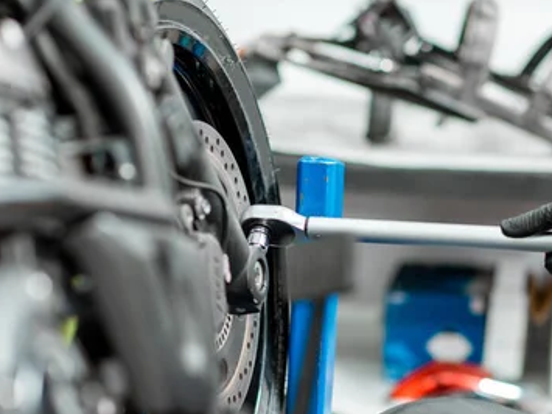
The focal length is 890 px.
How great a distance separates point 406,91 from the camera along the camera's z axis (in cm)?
193

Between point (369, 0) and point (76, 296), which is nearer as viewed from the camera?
point (76, 296)

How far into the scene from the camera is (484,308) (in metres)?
2.02

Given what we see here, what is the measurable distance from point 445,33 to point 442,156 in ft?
2.01

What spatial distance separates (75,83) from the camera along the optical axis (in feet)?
1.71

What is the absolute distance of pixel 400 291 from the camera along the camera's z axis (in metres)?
2.05

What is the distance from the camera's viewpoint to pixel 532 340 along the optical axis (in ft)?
7.20

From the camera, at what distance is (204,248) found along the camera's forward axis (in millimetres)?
674

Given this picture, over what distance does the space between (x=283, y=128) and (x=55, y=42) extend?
1.56 metres

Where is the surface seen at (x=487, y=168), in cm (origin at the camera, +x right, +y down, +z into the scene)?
(42, -8, 177)

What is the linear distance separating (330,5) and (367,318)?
842mm

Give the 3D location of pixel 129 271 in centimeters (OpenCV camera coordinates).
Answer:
(-7, 3, 44)

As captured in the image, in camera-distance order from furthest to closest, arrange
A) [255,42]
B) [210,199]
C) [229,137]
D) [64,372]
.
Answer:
[255,42], [229,137], [210,199], [64,372]

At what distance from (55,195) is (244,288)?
413mm

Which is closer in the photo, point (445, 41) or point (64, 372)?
point (64, 372)

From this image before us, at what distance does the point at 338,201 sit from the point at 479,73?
0.89 meters

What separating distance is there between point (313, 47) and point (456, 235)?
1.06 meters

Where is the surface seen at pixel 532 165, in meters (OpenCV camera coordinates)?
(0.51, -0.08, 1.79)

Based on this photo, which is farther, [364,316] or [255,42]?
[364,316]

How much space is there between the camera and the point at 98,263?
1.43 feet

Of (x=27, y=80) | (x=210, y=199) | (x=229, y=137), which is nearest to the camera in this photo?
(x=27, y=80)

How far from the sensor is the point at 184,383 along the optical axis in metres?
0.44

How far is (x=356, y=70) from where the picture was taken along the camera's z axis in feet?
6.42
